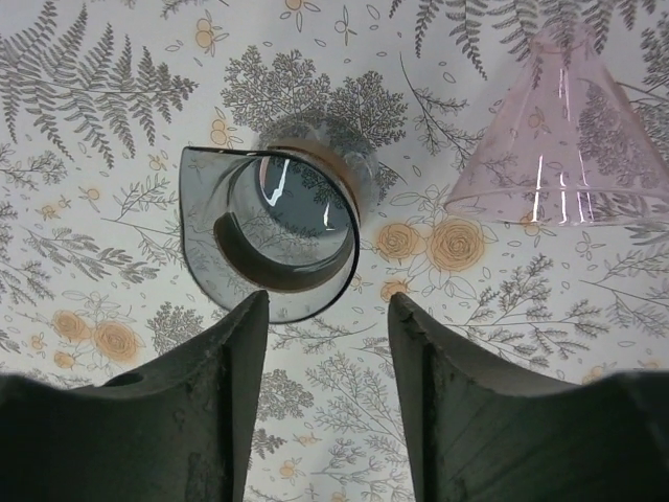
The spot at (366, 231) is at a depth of 11.4 inches.
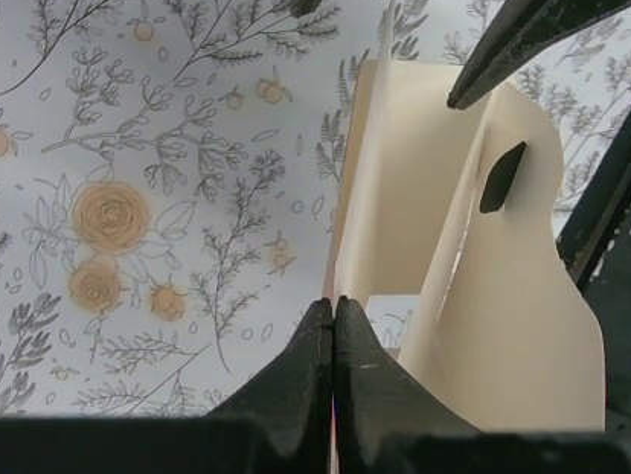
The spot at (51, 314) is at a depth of 13.1 inches.
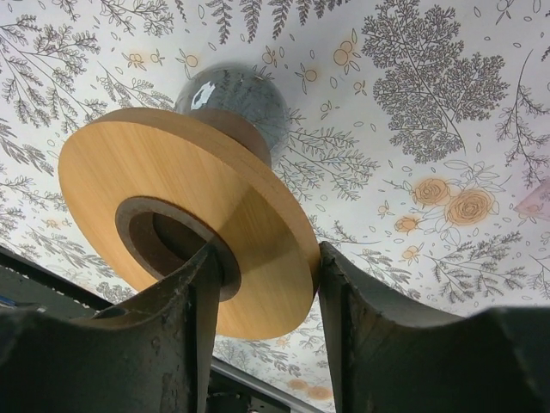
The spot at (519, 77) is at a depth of 9.4 inches.
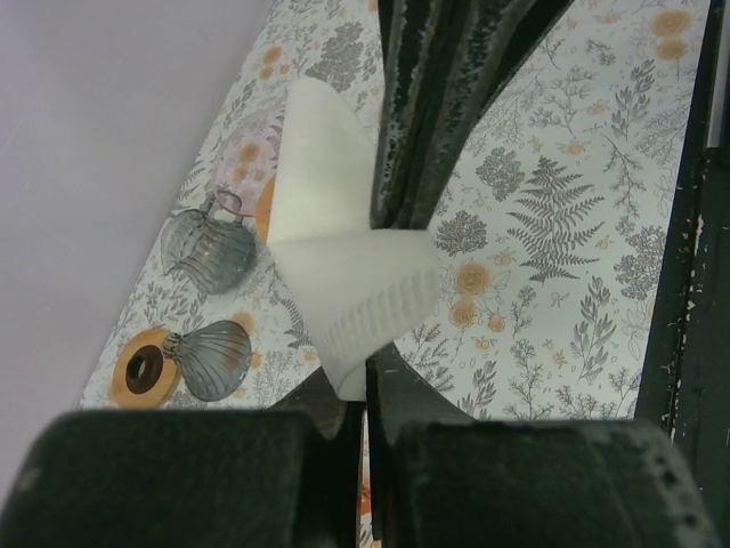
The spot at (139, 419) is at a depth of 1.3 inches.
